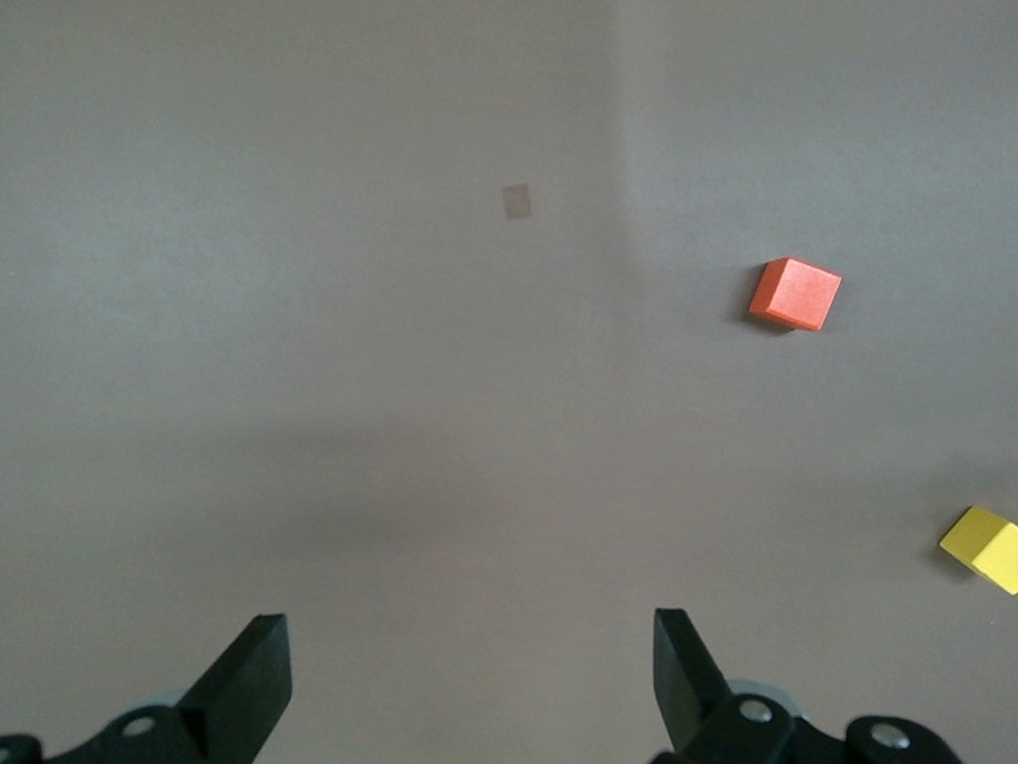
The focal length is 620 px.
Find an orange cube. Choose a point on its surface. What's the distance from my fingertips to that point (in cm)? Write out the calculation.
Where the fingertips would meet: at (475, 622), depth ≈ 16.4 cm
Orange cube: at (796, 293), depth ≈ 51.5 cm
Ahead = object depth - fingertip depth = 51.5 - 16.4 = 35.1 cm
Right of the fingertips ≈ 24.7 cm
Down from the fingertips ≈ -14.2 cm
Total distance = √(ahead² + right² + down²) = √(35.1² + 24.7² + (-14.2)²) = 45.2 cm
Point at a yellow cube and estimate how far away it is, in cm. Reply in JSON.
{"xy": [986, 546], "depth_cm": 54.0}
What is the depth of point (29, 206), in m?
0.577
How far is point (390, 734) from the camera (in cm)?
63.3
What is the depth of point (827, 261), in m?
0.556
